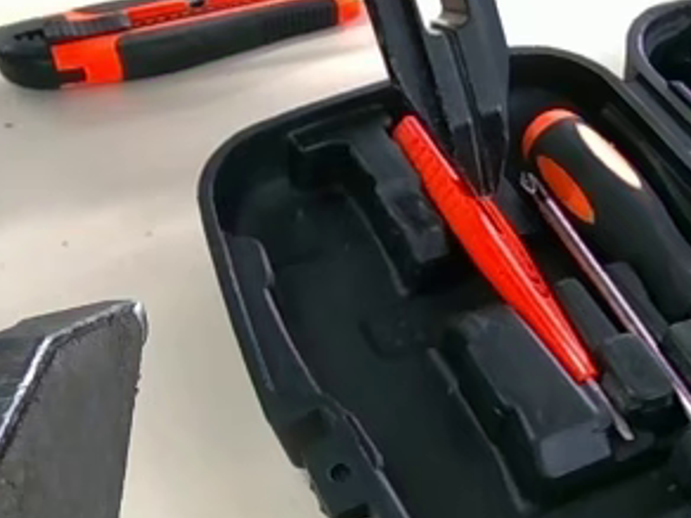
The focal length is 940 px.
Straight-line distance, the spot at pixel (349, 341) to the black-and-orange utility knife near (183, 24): 143 mm.
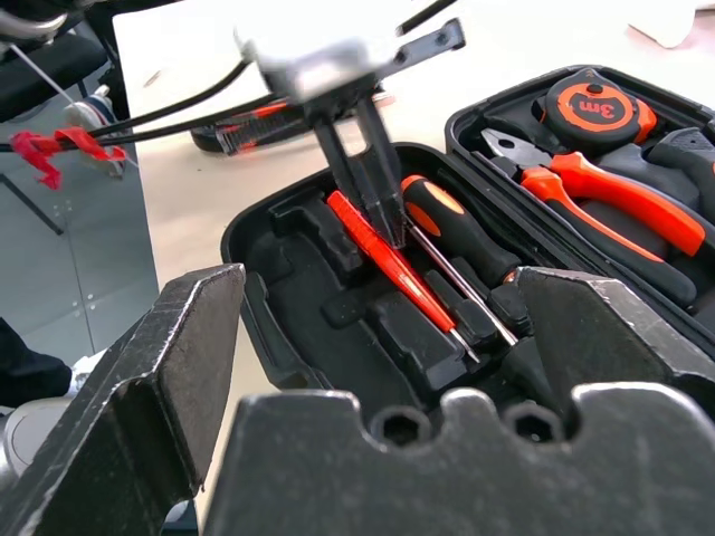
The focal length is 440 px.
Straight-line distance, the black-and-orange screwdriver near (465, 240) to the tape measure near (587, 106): 116 mm.
